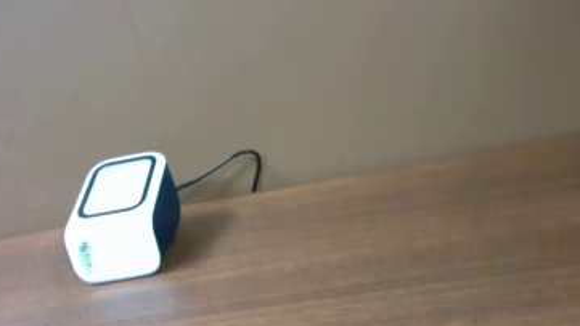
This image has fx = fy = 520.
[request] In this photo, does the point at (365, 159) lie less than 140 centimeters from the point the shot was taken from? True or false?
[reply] true
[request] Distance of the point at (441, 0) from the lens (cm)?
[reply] Somewhere near 55.2 centimeters.
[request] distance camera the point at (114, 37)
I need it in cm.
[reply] About 60.5 centimeters from the camera.
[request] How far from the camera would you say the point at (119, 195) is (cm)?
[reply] About 54.7 centimeters.
